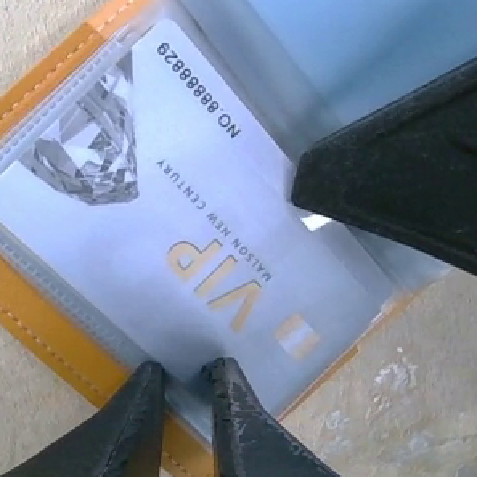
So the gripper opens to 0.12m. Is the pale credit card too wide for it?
nope
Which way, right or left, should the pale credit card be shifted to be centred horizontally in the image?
right
